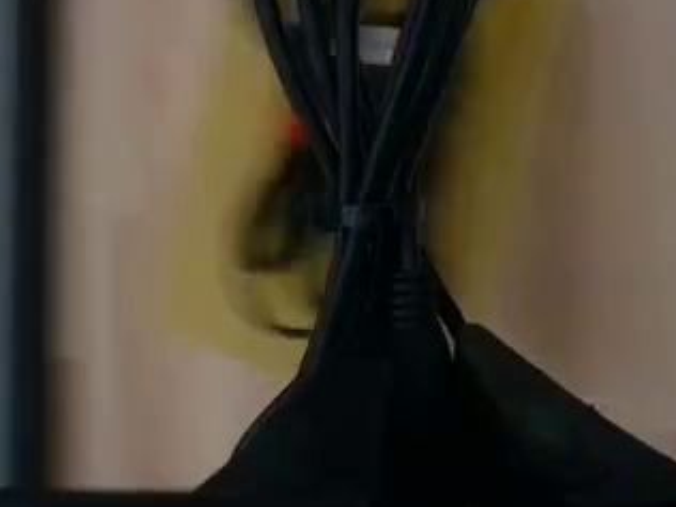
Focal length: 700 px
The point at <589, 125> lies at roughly 28.1 cm from the camera.
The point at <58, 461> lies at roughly 37.8 cm from the camera.
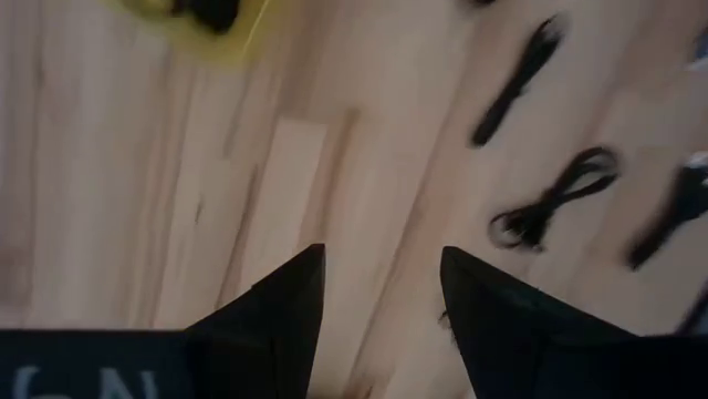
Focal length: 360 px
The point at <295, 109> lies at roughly 29.9 cm from the camera.
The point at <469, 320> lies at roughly 8.6 cm from the camera.
